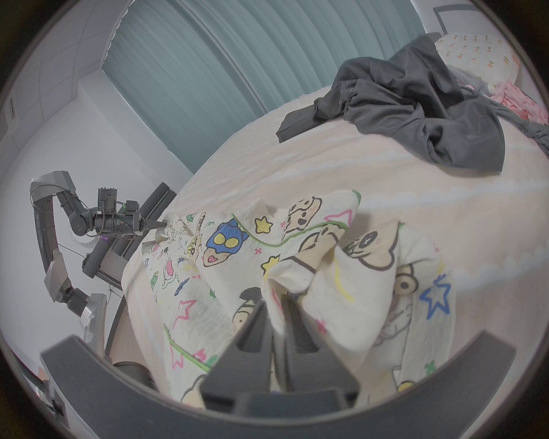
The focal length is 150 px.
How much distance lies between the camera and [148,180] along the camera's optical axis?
1701 millimetres

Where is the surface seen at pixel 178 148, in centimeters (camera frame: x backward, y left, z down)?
(-186.1, 145.2, -108.7)

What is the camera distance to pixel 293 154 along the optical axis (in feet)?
0.882

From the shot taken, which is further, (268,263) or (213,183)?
(213,183)

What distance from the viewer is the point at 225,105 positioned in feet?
4.237

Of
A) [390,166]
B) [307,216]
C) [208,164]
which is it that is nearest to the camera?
[307,216]

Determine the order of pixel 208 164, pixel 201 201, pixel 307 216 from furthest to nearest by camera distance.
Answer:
pixel 208 164
pixel 201 201
pixel 307 216

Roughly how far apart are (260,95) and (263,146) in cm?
120.7

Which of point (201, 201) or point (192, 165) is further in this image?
point (192, 165)

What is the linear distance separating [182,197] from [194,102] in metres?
1.479

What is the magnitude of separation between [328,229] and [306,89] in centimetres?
150.4

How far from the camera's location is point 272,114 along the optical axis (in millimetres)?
866

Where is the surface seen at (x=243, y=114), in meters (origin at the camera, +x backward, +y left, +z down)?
(-1.346, 0.329, -1.117)

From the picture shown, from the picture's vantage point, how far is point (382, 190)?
0.406ft

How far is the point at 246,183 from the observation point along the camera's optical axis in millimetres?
298

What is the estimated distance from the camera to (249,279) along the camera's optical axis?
0.392 feet

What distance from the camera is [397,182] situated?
0.119 m

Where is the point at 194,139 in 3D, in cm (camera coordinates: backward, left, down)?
(-171.3, 109.0, -109.6)

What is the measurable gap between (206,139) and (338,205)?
212.3 cm

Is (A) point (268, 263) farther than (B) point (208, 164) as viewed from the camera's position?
No

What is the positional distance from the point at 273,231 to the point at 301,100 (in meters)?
0.943

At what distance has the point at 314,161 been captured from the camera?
0.689 feet

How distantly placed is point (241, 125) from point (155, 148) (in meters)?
1.437
